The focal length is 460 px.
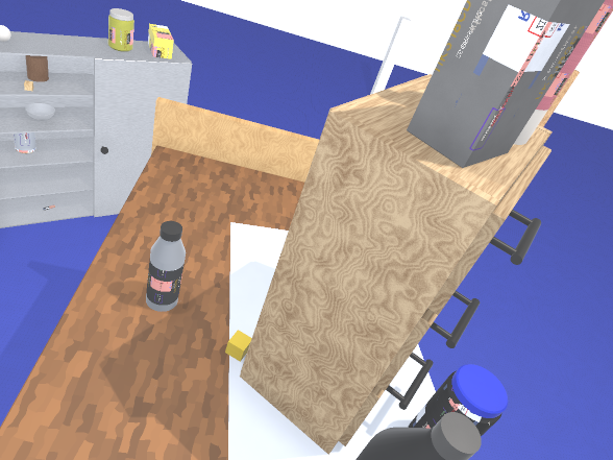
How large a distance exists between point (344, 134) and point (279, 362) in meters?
0.32

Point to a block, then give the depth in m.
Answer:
(238,345), 0.667 m

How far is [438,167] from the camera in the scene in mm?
383

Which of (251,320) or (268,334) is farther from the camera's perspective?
(251,320)

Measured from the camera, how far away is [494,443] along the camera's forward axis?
1575 mm

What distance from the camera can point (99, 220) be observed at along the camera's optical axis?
185.3 cm

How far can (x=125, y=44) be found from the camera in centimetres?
155.1

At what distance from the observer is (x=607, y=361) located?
2.09 metres

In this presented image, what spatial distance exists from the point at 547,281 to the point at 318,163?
2.42 metres

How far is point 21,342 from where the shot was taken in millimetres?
1364

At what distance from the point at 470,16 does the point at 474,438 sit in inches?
12.41

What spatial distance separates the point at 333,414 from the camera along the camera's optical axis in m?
0.57

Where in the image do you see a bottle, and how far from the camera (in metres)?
[166,268], 0.651 metres

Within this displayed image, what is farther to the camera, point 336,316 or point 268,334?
point 268,334

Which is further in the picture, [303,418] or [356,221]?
[303,418]

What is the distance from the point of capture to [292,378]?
590mm

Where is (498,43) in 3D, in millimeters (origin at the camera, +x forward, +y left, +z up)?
(349, -146, 141)

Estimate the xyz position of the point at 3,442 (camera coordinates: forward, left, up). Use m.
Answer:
(0.510, 0.342, -0.240)

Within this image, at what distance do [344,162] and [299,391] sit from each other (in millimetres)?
324
